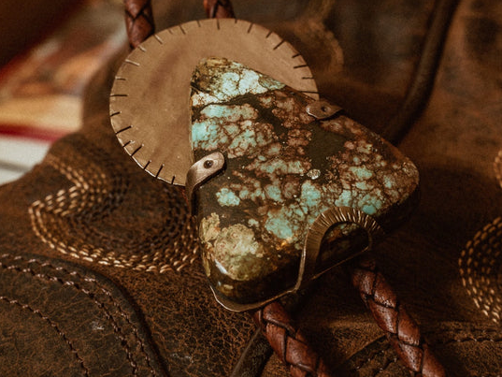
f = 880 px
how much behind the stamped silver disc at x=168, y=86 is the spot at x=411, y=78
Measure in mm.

It's 63mm farther away.

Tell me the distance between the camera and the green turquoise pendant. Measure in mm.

Estimated at 183mm.

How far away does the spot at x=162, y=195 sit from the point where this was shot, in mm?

Estimated at 224mm.

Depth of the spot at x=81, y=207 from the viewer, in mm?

Approximately 225mm.

